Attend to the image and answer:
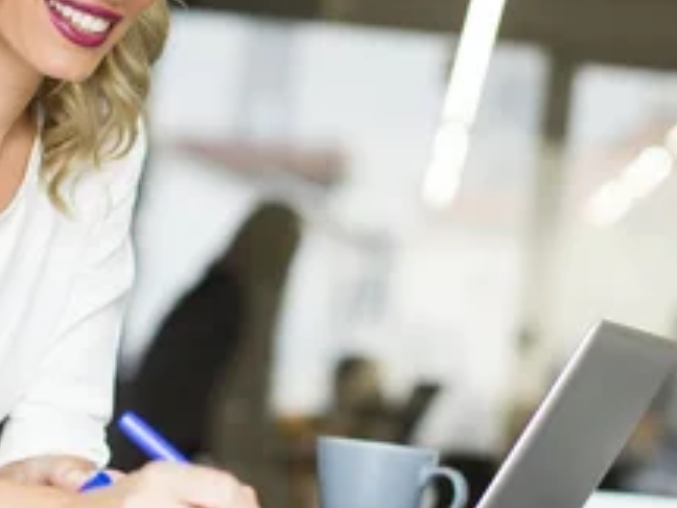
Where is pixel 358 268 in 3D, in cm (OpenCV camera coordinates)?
(4, 3, 474)

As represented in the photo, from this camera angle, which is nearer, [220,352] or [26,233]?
[26,233]

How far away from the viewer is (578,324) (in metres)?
4.72

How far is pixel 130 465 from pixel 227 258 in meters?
0.47

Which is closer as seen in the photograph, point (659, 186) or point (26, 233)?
point (26, 233)

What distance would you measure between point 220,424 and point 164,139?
60 centimetres

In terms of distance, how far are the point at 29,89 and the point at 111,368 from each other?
255 mm

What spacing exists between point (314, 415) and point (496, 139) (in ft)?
2.24

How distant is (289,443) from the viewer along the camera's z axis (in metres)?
4.69

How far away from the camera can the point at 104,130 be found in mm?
2044

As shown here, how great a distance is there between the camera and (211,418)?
4.70 metres

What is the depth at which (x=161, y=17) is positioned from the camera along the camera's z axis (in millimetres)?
2182

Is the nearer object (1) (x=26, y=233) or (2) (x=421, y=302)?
(1) (x=26, y=233)

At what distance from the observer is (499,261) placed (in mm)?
4724

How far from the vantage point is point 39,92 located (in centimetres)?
201

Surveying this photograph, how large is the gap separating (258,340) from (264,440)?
8.1 inches

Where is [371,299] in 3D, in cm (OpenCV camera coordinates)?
(7, 9, 473)

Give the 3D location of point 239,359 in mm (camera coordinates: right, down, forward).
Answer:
(-204, 216, 4717)

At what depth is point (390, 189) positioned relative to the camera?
4.74m

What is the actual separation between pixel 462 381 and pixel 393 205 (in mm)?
388

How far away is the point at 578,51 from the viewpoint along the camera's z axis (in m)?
4.76
